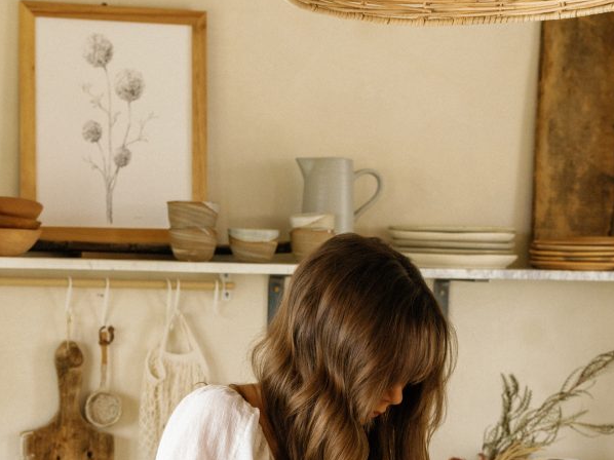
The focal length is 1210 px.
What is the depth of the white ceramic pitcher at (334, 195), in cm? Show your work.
Opposite edges: (301, 190), (381, 190)
Physical span ≈ 19.7 cm
Apparent span = 381 - 301 = 80 px
Depth = focal length * physical span / apparent span = 1210 * 19.7 / 80 = 298.0 cm
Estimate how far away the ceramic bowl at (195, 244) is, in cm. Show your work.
Opposite edges: (169, 244), (216, 244)
Physical span ≈ 11.2 cm
Apparent span = 216 - 169 = 47 px
Depth = focal length * physical span / apparent span = 1210 * 11.2 / 47 = 288.3 cm
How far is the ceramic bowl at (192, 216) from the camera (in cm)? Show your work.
Opposite edges: (167, 214), (217, 216)
Physical span ≈ 11.8 cm
Apparent span = sqrt((217 - 167)^2 + (216 - 214)^2) = 50 px
Depth = focal length * physical span / apparent span = 1210 * 11.8 / 50 = 285.6 cm
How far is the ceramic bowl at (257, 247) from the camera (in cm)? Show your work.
Opposite edges: (228, 244), (278, 245)
Physical span ≈ 12.0 cm
Apparent span = sqrt((278 - 228)^2 + (245 - 244)^2) = 50 px
Depth = focal length * physical span / apparent span = 1210 * 12.0 / 50 = 290.4 cm
